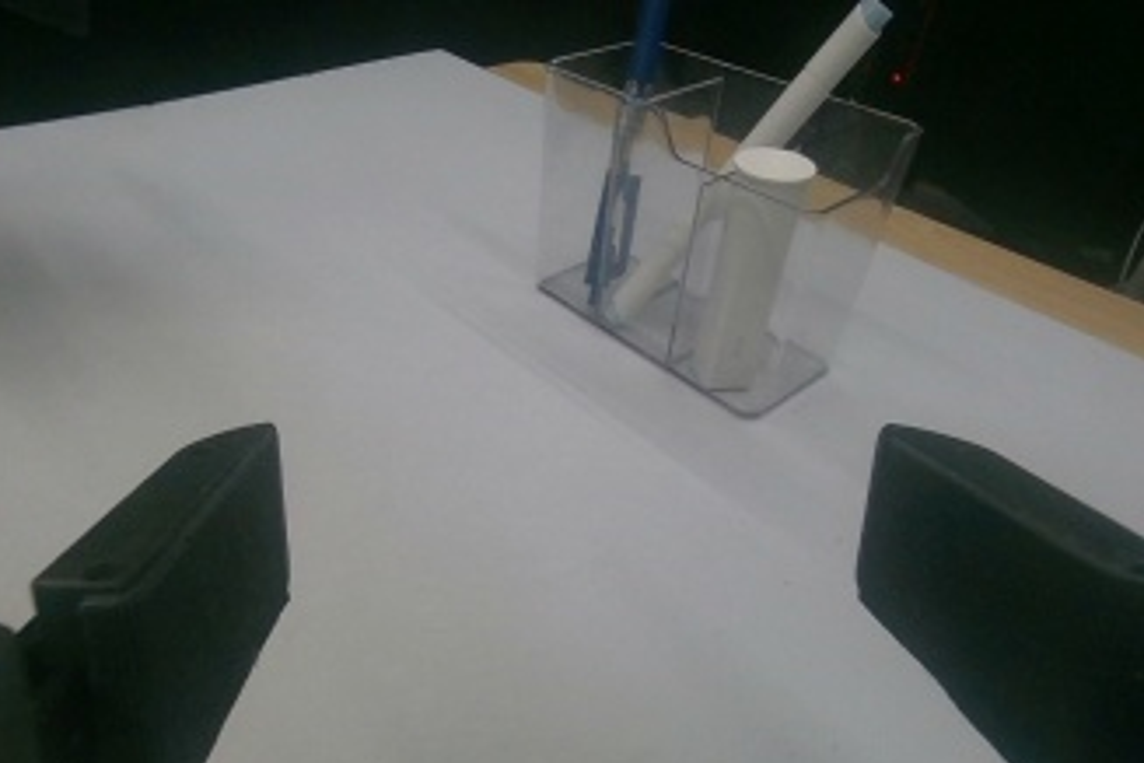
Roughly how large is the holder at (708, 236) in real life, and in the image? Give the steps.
Physical size ≈ 13.3 cm
Opposite edges: (543, 174), (862, 281)
Apparent size = sqrt((862 - 543)^2 + (281 - 174)^2) = 336 px
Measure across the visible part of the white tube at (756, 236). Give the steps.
Physical size ≈ 8.6 cm
Opposite edges: (718, 386), (778, 152)
Apparent size = sqrt((778 - 718)^2 + (386 - 152)^2) = 242 px
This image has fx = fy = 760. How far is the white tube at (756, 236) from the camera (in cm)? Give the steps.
Distance = focal length * physical size / apparent size = 760 * 8.6 / 242 = 27.0 cm
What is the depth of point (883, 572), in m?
0.081
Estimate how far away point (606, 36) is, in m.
1.330
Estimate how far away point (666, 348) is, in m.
0.309
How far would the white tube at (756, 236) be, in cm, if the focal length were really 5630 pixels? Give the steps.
Distance = focal length * physical size / apparent size = 5630 * 8.6 / 242 = 200.1 cm
